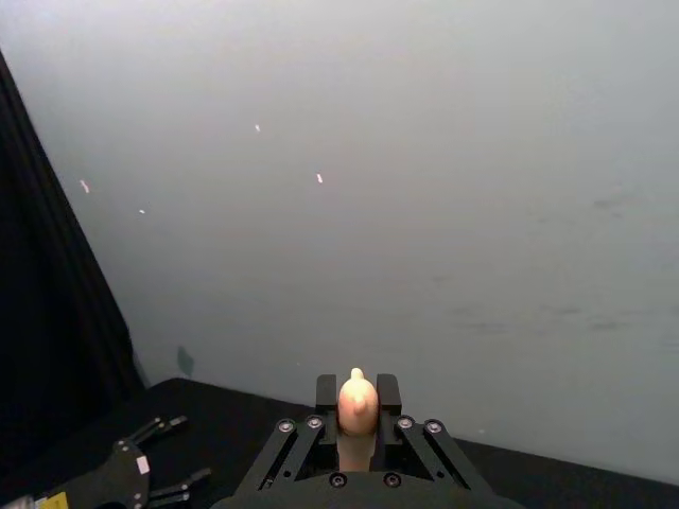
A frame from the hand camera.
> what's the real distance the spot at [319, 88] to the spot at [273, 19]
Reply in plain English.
That's roughly 9.9 centimeters.
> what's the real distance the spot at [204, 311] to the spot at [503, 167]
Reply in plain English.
That's roughly 58.6 centimeters.
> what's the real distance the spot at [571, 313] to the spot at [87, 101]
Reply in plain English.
That's roughly 84.2 centimeters.
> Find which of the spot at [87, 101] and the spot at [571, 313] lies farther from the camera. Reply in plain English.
Probably the spot at [87, 101].
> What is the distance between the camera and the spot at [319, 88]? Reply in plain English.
Approximately 48.2 centimeters.
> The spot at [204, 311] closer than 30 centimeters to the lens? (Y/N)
N.
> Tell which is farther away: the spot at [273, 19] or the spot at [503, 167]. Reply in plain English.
The spot at [273, 19], by depth.
